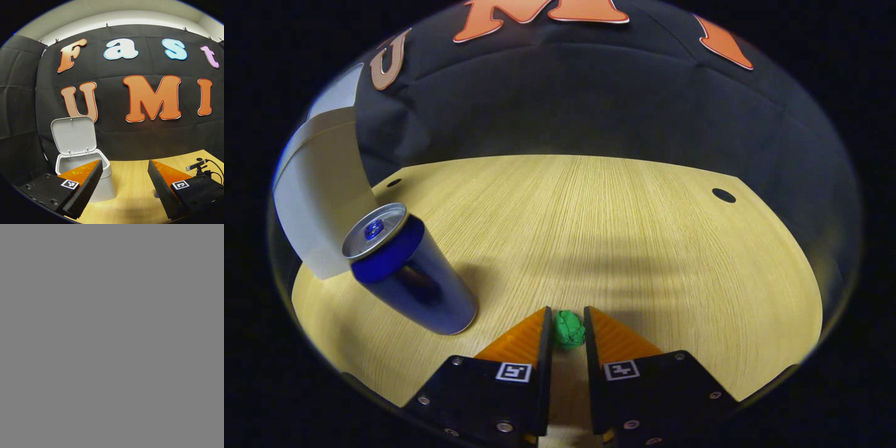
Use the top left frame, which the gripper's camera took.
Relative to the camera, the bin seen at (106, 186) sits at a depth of 33 cm.
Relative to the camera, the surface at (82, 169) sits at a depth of 11 cm.
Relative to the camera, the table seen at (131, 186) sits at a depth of 45 cm.
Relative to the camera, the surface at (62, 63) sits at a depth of 76 cm.
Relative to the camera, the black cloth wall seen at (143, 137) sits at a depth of 67 cm.
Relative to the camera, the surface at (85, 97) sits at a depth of 69 cm.
